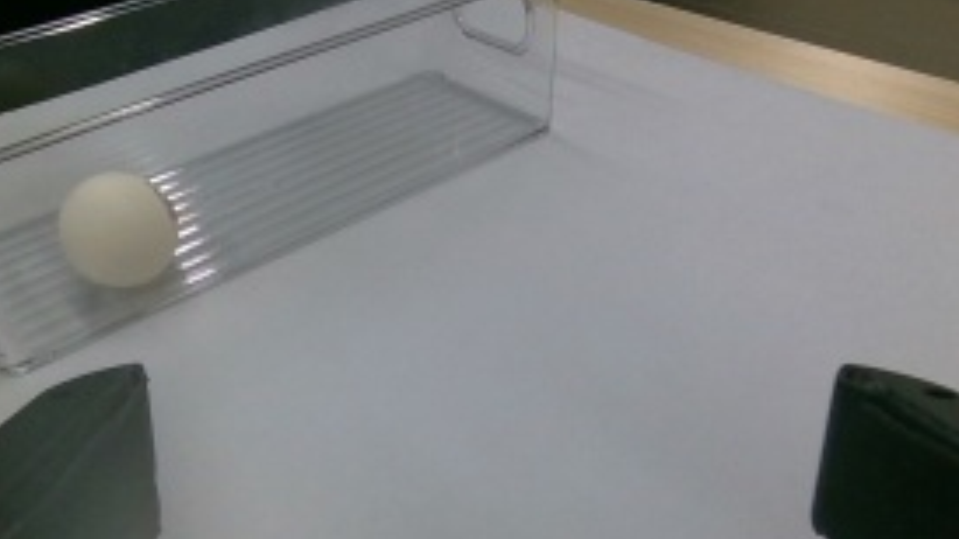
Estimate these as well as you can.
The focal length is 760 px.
Q: Is the white ball at (120,229)'s width under 8 cm? Reply YES or NO.
A: YES
Q: What distance is the white ball at (120,229) from the camera at, in centimetres?
A: Roughly 25.0 cm
